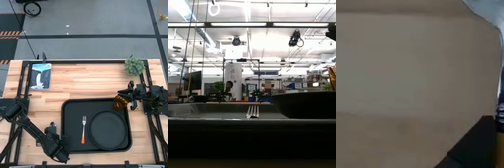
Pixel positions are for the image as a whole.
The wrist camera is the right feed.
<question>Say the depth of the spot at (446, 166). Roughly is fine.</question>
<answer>69mm</answer>
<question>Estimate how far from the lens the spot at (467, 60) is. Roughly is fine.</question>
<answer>139mm</answer>
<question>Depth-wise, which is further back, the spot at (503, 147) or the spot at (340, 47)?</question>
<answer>the spot at (340, 47)</answer>
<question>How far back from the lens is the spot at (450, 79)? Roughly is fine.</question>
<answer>143mm</answer>
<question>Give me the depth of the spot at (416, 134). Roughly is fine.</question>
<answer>152mm</answer>
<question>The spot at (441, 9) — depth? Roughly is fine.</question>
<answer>142mm</answer>
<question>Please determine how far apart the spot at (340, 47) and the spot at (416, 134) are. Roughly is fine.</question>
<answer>58mm</answer>
